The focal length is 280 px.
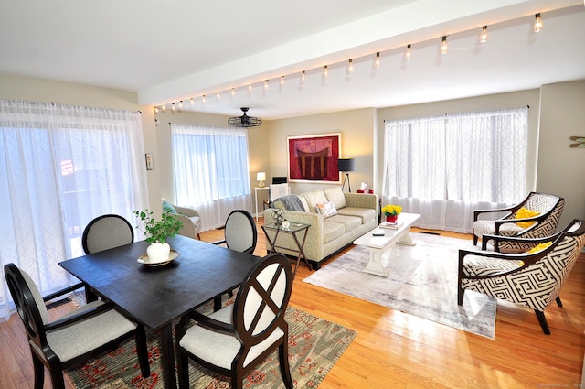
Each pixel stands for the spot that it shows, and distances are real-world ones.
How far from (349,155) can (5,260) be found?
5607mm

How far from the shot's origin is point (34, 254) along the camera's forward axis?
3.09 m

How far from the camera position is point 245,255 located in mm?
2418

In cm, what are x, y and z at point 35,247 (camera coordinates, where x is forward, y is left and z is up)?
(309, 281, -58)

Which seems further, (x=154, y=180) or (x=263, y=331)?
(x=154, y=180)

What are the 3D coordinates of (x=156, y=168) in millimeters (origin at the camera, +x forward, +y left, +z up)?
(4168, 1999, 377)

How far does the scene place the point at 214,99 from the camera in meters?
4.48

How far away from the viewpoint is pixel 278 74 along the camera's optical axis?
2.67 m

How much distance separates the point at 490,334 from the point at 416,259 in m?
1.72

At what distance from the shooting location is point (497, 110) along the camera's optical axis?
4840mm

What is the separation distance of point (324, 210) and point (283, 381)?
3142mm

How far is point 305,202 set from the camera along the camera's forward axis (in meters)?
4.78

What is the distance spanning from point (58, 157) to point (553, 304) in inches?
219

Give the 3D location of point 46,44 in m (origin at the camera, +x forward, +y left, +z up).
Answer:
(2.25, 1.96, 1.19)

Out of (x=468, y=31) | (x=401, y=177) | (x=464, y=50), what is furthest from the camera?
(x=401, y=177)

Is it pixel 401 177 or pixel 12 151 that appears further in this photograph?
pixel 401 177

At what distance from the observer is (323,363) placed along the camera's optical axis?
7.01 feet

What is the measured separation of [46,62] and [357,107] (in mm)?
4863

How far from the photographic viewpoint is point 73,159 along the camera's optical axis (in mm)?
3361

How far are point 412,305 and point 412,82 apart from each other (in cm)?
283

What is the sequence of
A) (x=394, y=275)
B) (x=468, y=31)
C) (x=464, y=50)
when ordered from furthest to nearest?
(x=394, y=275), (x=464, y=50), (x=468, y=31)

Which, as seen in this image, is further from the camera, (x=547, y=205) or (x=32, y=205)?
(x=547, y=205)

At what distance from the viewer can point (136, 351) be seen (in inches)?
87.7
